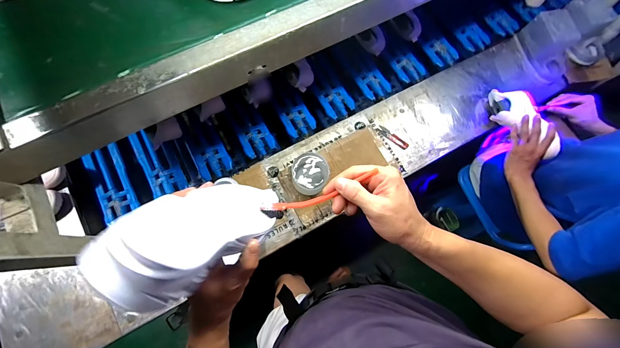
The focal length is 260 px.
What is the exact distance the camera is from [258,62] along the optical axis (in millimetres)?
434

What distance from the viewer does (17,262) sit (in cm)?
34.9

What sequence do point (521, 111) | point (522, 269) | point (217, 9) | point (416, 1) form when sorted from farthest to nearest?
point (521, 111), point (416, 1), point (217, 9), point (522, 269)

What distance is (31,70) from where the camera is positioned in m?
0.365

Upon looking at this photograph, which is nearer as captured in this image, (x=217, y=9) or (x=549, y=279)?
(x=549, y=279)

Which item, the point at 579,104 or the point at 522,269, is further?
the point at 579,104

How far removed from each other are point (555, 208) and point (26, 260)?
1.073 m

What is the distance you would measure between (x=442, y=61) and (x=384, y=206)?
804mm

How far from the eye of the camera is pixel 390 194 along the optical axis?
0.304 m

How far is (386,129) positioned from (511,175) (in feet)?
1.141

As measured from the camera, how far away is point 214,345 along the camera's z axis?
0.315 metres

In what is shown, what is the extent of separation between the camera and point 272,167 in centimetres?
73.0

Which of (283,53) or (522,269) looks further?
(283,53)

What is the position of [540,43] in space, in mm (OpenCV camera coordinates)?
(694, -395, 797)

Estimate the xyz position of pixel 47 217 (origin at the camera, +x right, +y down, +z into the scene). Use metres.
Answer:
(-0.416, 0.069, 0.420)

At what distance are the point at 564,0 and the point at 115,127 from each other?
1.451m

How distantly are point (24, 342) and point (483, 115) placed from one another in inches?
52.31

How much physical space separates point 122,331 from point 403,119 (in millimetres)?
909

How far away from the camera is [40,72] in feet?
1.200

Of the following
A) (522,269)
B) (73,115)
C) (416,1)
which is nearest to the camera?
(522,269)

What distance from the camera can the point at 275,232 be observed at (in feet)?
2.263

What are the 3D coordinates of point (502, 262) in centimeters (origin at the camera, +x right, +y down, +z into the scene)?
(23.4, 10.7, 32.1)

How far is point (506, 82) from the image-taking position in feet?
3.062
